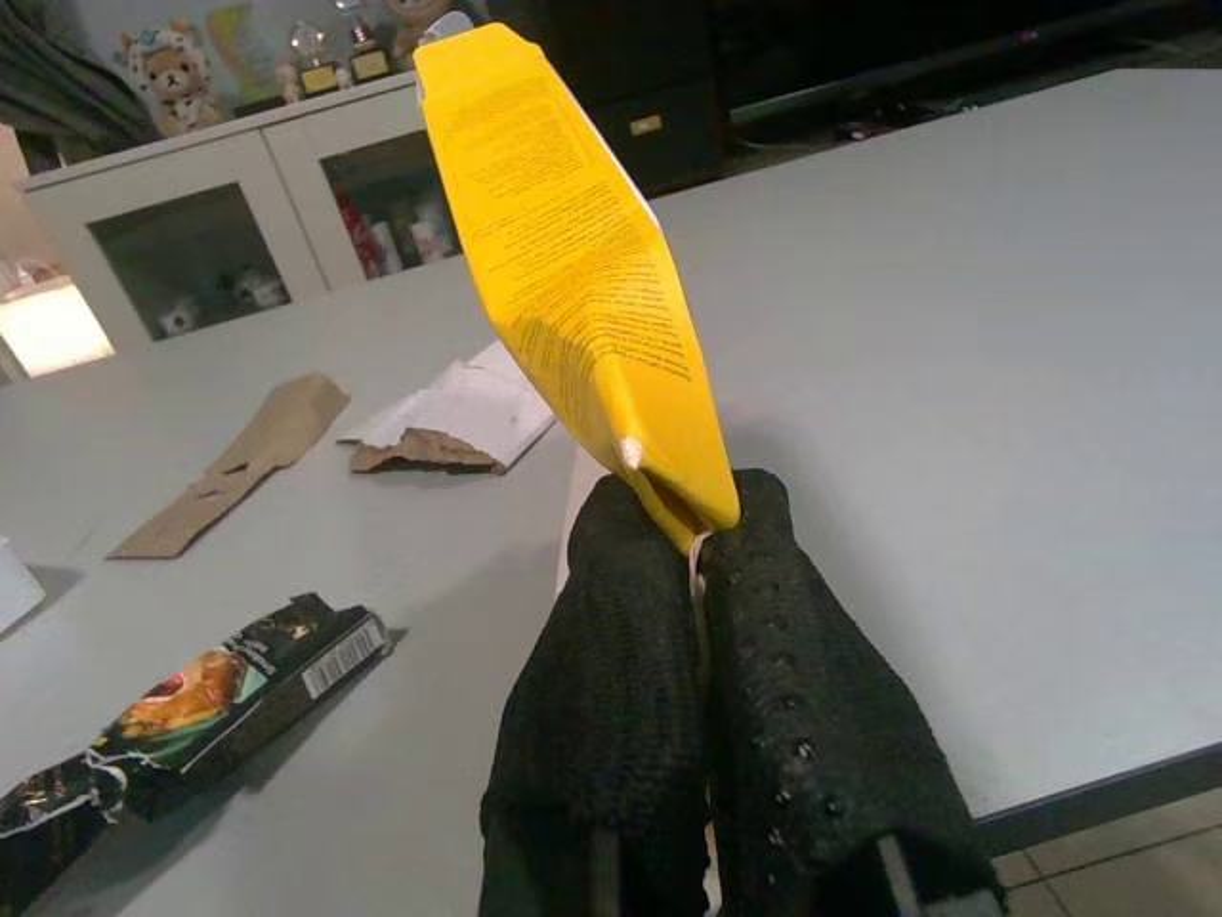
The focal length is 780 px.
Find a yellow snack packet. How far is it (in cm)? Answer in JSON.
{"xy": [575, 287], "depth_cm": 11.0}
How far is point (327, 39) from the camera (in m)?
1.249
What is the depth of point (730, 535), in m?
0.082
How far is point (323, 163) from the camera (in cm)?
110.5
